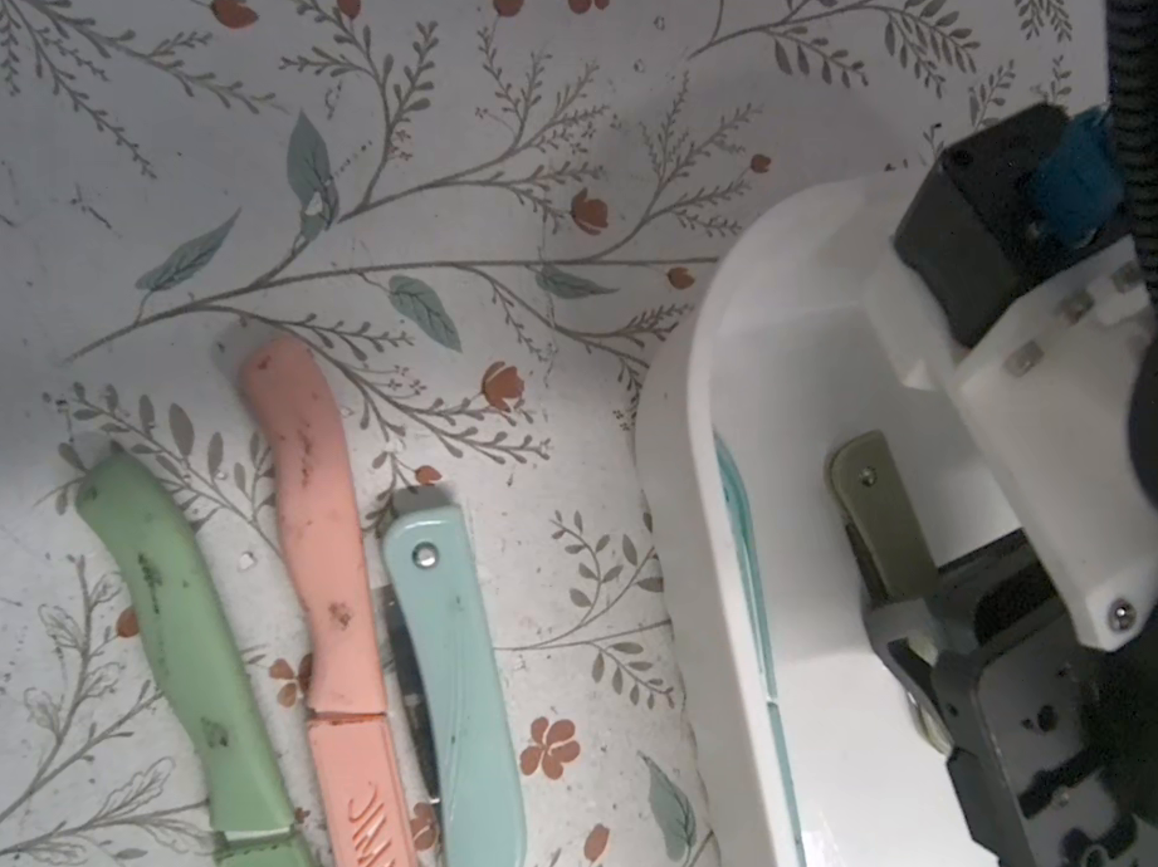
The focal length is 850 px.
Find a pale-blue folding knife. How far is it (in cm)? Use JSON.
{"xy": [448, 700], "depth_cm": 21.4}
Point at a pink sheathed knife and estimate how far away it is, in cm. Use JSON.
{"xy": [330, 621], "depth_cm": 20.4}
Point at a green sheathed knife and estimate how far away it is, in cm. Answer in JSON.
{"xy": [225, 725], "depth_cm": 19.4}
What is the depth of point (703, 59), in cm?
24.9
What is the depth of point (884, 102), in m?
0.272
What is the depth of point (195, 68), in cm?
20.2
